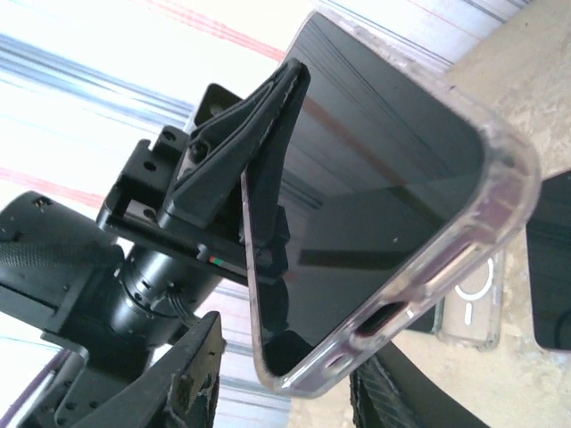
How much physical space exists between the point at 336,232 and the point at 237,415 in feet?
2.626

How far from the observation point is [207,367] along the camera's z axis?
8.6 centimetres

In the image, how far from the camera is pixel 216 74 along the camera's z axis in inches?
27.28

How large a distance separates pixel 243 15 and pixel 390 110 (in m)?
0.551

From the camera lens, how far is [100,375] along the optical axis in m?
0.216

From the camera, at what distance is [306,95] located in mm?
131

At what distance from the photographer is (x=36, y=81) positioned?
77.0 centimetres

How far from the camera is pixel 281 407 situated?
0.775 metres

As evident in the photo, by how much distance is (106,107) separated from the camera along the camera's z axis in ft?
2.636

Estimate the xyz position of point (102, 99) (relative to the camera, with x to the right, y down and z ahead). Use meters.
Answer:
(-0.416, -0.258, 0.801)

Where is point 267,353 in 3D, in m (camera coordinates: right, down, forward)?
(-0.004, 0.034, 0.084)

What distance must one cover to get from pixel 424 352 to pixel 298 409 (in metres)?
0.372

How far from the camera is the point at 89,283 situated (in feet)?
0.690

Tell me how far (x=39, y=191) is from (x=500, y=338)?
832 mm

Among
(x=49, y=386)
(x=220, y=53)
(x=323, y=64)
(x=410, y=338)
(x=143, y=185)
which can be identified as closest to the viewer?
(x=323, y=64)

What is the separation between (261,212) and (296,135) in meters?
0.030

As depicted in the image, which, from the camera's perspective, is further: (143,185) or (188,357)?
(143,185)

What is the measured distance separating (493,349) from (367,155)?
33.1cm

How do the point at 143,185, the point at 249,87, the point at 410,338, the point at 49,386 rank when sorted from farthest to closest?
1. the point at 249,87
2. the point at 410,338
3. the point at 49,386
4. the point at 143,185

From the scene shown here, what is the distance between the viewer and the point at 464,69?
0.499 meters

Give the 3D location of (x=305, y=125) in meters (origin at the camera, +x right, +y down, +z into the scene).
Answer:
(0.008, -0.030, 0.121)

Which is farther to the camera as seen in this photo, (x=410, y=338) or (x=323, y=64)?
(x=410, y=338)

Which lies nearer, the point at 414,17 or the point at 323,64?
the point at 323,64
